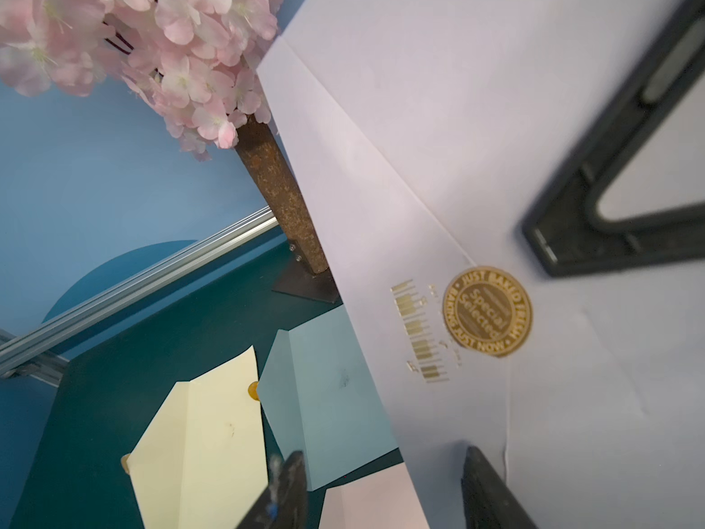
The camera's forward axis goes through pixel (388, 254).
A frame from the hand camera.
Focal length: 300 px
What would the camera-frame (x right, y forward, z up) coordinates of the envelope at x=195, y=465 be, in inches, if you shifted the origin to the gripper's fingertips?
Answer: (-9.2, 11.0, -6.4)
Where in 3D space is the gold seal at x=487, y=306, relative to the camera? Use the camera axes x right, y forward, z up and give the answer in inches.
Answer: (1.1, 3.2, -0.2)
